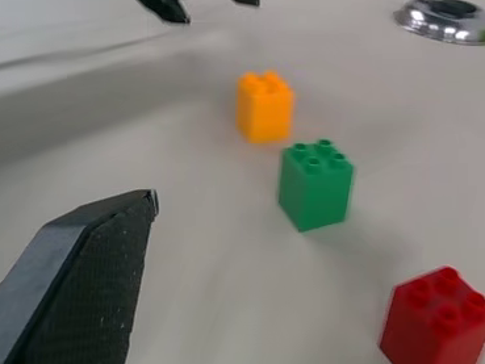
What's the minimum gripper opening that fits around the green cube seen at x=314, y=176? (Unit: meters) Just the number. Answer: 0.042
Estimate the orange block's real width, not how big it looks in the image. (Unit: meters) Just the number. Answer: 0.040
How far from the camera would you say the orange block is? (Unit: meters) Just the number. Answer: 0.356
